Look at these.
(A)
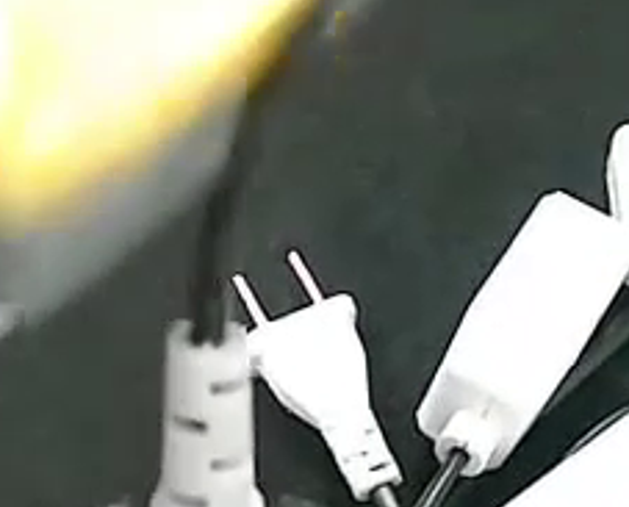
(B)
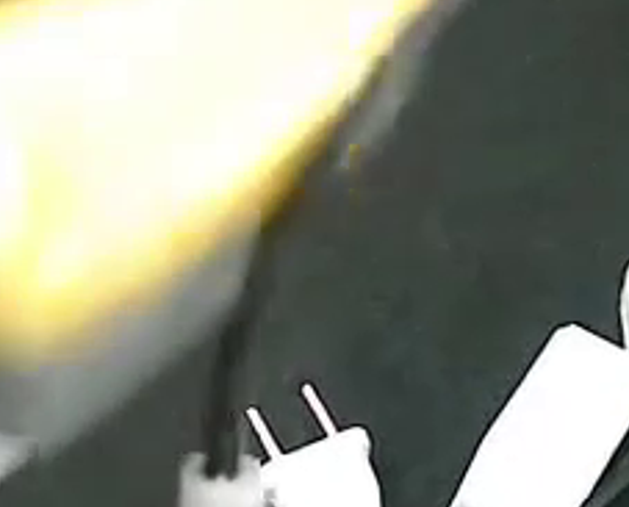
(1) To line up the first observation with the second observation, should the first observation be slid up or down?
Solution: Down.
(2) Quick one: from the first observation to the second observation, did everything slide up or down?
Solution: Down.
